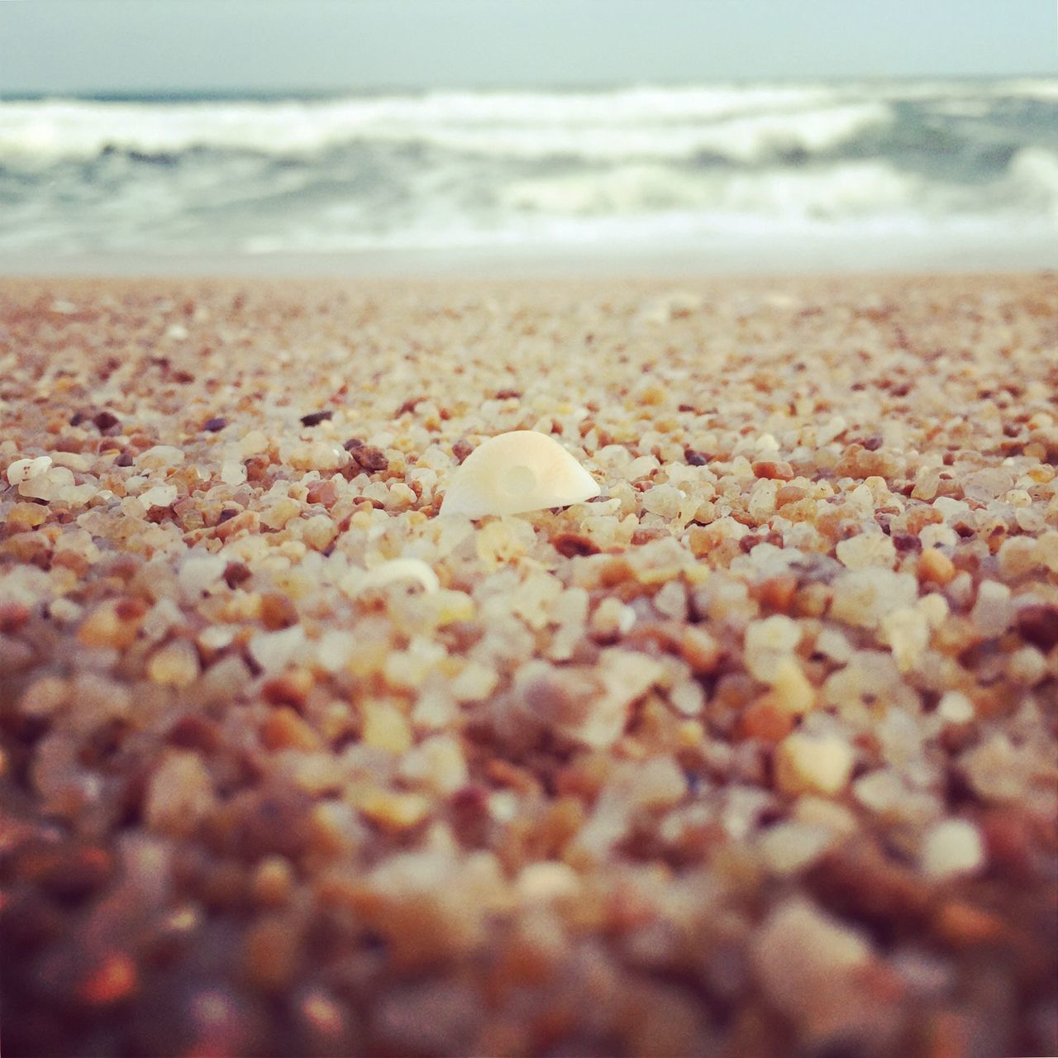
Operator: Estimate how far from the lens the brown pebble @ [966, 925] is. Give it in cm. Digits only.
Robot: 6.2
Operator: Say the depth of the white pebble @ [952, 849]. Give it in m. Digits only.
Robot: 0.067
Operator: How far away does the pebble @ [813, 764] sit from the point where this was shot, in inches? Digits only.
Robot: 2.8
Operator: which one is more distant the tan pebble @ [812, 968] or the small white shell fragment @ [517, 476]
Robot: small white shell fragment
